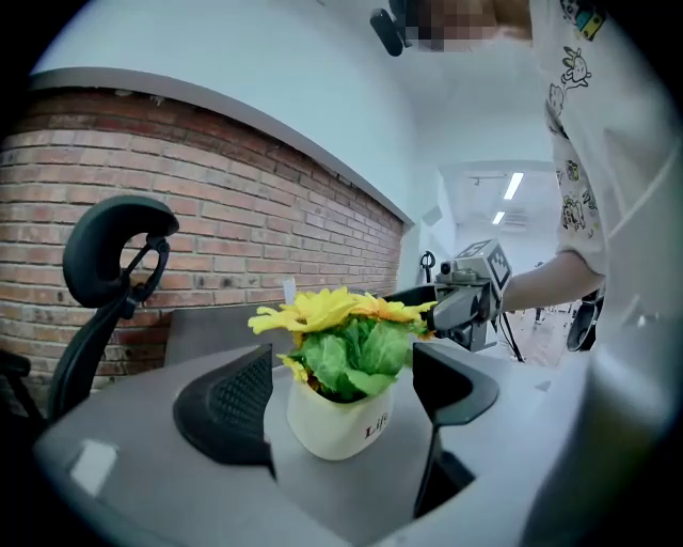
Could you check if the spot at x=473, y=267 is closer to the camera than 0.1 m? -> No
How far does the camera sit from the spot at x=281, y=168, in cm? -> That's 57.1 cm.
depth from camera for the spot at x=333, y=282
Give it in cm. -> About 89.2 cm from the camera.
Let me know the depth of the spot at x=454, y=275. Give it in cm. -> Close to 21.2 cm.
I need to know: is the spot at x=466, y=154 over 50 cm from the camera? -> Yes
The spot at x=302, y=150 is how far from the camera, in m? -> 0.569 m from the camera.
